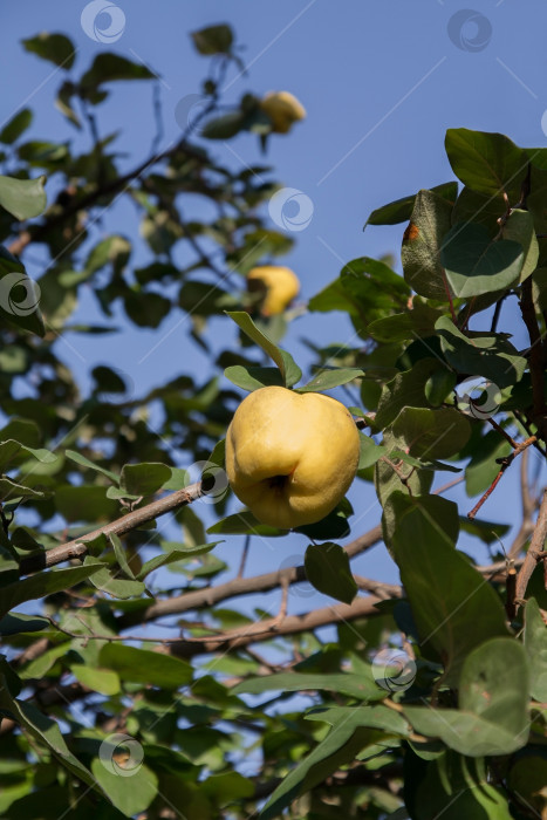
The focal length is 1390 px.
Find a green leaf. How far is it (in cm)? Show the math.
Pixel: (444, 592)
Edges: (407, 510), (470, 650)
Size in the image = sqrt((470 - 407)**2 + (650 - 510)**2) = 154 px
True size ~ 7.5 cm
Distance = focal length * true size / size in the image = 1390 * 7.5 / 154 = 67.7 cm
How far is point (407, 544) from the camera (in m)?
0.67
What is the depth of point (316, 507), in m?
0.82
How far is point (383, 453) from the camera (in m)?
0.83
